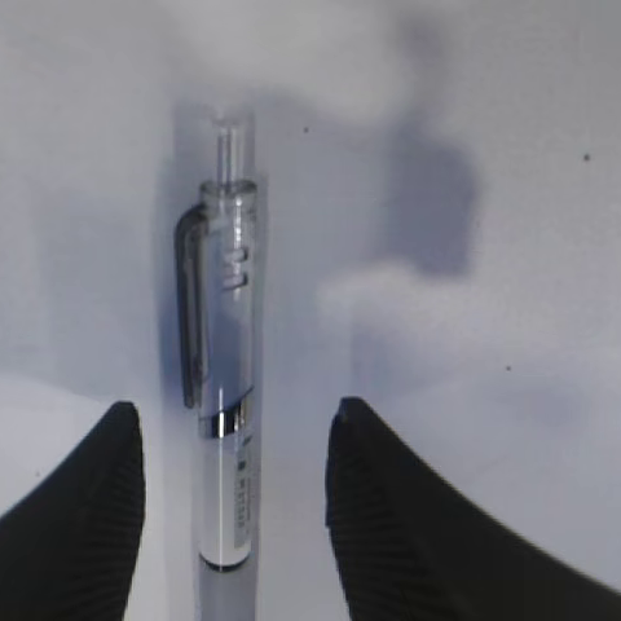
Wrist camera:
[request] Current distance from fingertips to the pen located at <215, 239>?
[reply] 3.4 centimetres
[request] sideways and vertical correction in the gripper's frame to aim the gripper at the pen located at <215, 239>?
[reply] left: 0.2 centimetres, up: 3.2 centimetres
